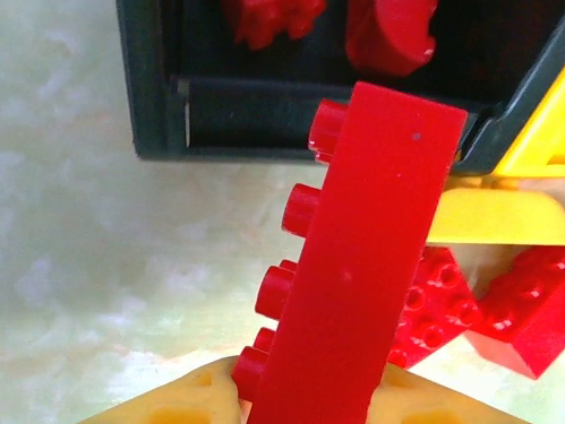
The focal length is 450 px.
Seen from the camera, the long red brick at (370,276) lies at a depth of 0.073 meters.
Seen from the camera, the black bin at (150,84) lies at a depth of 0.115 meters.
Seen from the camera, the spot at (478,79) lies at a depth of 0.148 meters.
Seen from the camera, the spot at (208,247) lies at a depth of 0.165 meters.
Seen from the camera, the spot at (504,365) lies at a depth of 0.170 meters.
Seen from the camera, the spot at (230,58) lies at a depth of 0.166 meters.
